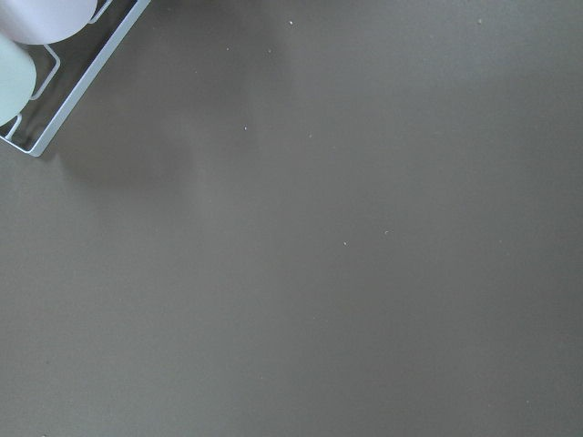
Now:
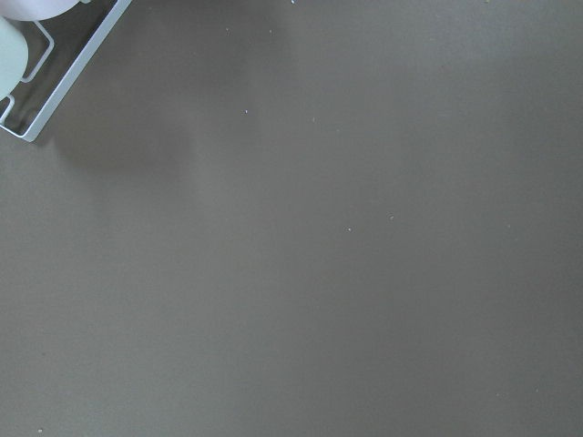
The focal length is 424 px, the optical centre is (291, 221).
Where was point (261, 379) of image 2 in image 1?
[258, 388]
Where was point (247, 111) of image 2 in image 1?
[246, 128]
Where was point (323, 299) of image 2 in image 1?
[319, 310]
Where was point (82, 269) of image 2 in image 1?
[85, 280]
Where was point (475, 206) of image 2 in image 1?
[467, 221]
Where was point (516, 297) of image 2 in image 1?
[506, 310]
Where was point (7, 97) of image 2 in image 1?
[16, 116]
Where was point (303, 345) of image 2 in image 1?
[299, 355]
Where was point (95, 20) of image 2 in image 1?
[100, 39]
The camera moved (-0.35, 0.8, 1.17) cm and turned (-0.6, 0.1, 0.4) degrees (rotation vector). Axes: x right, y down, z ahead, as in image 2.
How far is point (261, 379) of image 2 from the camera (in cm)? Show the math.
In image 1: (258, 388)
Lens distortion: small
With the camera's turn undone = (258, 388) rotated by (0.6, -0.1, -0.4) degrees = (259, 383)
Disparity in y = 383 - 379 = 4 px, too small to triangulate
Depth ≈ 35.7 cm
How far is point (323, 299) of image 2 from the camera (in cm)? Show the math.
In image 1: (319, 310)
Lens distortion: small
With the camera's turn undone = (319, 310) rotated by (0.6, -0.1, -0.4) degrees = (319, 305)
Disparity in y = 305 - 299 = 6 px, too small to triangulate
Depth ≈ 36.4 cm
